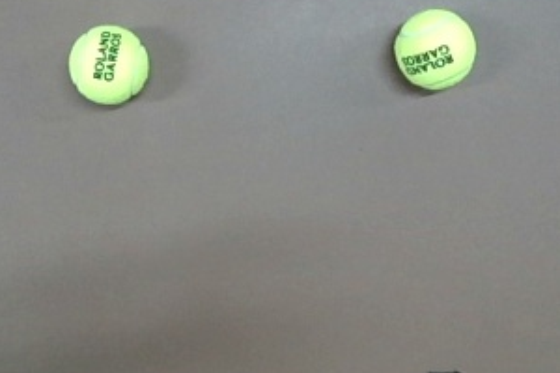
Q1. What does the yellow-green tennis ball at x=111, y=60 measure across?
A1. 6.5 cm

